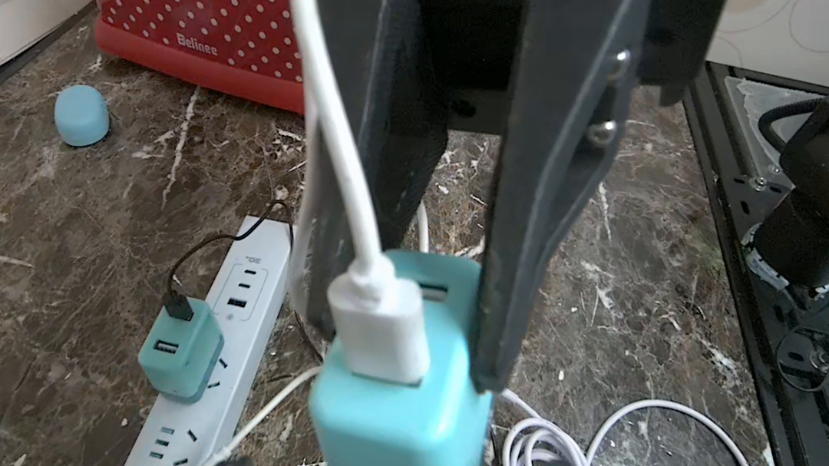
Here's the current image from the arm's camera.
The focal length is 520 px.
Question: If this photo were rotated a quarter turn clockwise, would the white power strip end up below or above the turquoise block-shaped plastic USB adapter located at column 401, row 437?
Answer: above

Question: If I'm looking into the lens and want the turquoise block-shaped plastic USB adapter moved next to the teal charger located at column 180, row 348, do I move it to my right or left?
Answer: right

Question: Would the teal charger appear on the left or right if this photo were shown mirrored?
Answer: right

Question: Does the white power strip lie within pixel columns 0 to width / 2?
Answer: yes

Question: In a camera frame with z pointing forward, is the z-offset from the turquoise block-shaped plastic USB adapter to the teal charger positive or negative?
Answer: positive

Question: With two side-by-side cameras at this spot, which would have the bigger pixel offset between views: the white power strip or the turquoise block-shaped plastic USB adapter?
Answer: the turquoise block-shaped plastic USB adapter

